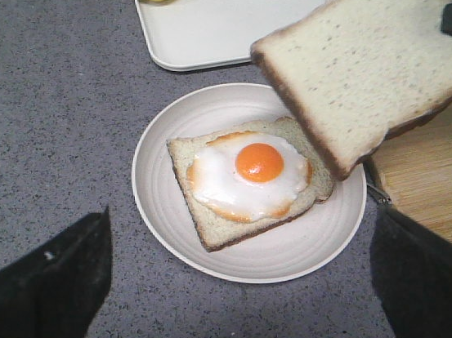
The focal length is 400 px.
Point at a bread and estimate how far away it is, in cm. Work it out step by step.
Location: (370, 63)
Endpoints: (294, 114), (442, 11)
Size in the image = √((442 - 294)² + (114 - 11)²) = 180 px
Actual size ≈ 12.7 cm
Depth = focal length × actual size / size in the image = 400 × 12.7 / 180 = 28.2 cm
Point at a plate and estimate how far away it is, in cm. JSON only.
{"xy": [305, 251], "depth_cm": 32.0}
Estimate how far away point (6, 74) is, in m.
0.41
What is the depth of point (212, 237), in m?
0.31
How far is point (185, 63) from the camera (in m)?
0.45
